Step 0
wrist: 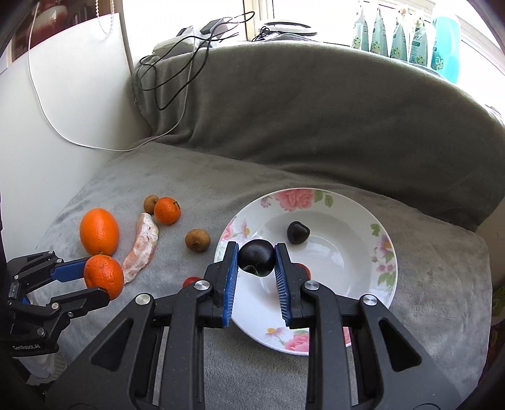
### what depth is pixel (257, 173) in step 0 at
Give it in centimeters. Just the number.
30.0

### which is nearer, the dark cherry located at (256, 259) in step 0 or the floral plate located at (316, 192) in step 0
dark cherry

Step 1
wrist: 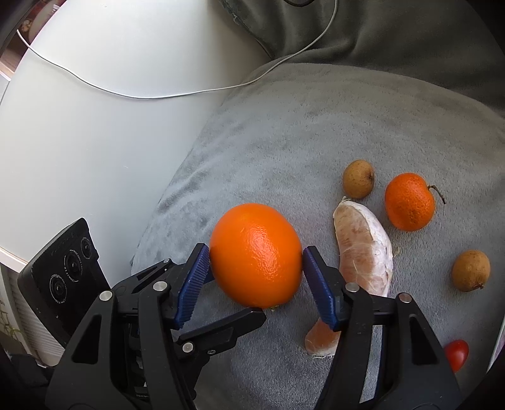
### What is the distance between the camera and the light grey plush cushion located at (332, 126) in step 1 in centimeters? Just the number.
16.4

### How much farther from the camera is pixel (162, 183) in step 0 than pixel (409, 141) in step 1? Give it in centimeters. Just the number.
19.2

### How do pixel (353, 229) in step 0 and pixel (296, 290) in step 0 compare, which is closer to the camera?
pixel (296, 290) in step 0

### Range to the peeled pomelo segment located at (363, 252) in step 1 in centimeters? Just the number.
9.9

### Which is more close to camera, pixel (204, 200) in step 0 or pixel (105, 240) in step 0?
pixel (105, 240) in step 0

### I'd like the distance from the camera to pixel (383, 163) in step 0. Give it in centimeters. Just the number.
23.5

